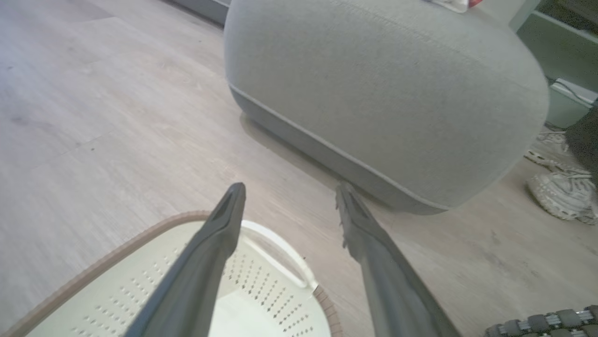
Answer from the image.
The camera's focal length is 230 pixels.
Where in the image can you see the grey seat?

387,88

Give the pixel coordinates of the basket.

98,274

